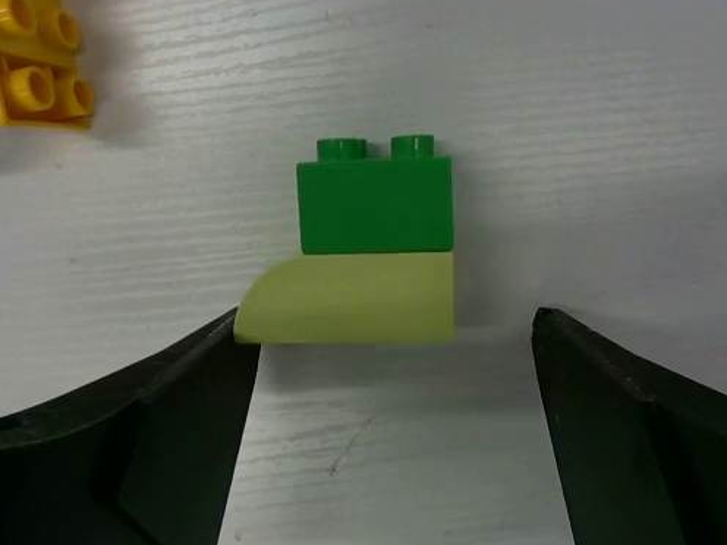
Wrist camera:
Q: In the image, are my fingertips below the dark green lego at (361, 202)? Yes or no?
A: yes
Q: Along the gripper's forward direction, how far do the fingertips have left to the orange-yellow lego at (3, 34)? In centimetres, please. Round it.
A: 3 centimetres
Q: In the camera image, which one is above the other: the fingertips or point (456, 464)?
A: the fingertips
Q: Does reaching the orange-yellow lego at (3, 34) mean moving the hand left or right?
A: left
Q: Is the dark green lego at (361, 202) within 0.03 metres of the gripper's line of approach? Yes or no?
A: no
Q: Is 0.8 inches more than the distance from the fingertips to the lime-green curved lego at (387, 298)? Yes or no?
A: no
